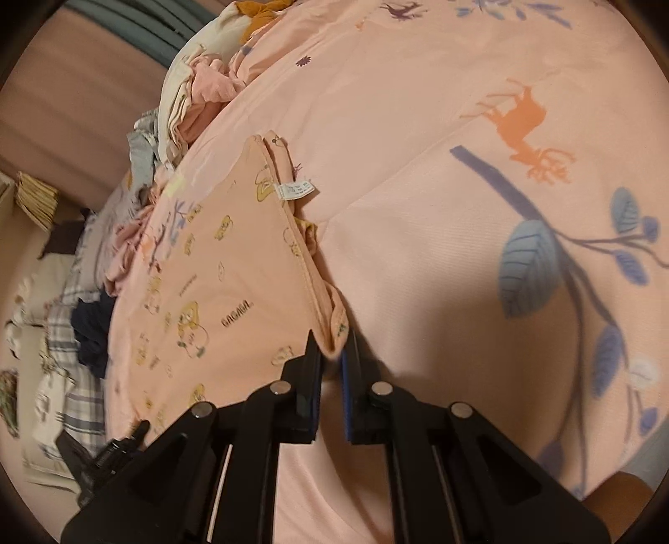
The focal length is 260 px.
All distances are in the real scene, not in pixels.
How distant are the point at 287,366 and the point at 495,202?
11.1 centimetres

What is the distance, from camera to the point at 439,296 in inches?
3.84

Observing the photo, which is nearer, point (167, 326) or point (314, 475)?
point (314, 475)

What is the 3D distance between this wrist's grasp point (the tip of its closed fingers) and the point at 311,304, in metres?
0.03

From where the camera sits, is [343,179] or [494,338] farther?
[343,179]

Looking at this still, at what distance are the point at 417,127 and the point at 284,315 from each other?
0.14 m

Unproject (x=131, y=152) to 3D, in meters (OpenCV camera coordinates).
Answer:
(-0.638, -0.379, 0.541)

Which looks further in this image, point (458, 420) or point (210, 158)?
point (210, 158)

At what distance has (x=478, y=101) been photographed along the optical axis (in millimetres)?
113

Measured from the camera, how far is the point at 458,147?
113 mm

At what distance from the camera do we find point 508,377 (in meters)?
0.07

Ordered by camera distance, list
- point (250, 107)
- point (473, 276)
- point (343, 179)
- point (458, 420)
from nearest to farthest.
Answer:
point (458, 420)
point (473, 276)
point (343, 179)
point (250, 107)

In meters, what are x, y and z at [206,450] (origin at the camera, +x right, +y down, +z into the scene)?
(-0.035, 0.047, 0.051)

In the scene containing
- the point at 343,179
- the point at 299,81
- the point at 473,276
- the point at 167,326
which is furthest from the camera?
the point at 299,81

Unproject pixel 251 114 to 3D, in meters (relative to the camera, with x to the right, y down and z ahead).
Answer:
(-0.128, -0.243, 0.323)

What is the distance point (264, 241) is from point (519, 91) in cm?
19.6

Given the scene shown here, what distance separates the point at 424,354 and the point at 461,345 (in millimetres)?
15

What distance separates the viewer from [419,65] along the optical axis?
0.15 metres

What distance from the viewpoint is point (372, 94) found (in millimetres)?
172

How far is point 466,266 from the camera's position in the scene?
95 mm

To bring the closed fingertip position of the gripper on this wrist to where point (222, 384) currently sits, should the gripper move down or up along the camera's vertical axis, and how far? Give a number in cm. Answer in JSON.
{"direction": "down", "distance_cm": 3.6}

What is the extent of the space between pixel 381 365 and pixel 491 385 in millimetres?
46

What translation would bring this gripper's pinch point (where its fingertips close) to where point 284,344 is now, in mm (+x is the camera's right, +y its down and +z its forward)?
(-28, 1, 1)

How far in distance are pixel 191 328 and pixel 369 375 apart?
16.9 cm

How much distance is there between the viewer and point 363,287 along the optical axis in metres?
0.12

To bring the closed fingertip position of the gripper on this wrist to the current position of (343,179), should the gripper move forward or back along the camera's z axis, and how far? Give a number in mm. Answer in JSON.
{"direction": "forward", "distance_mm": 25}

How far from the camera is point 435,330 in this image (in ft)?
0.31
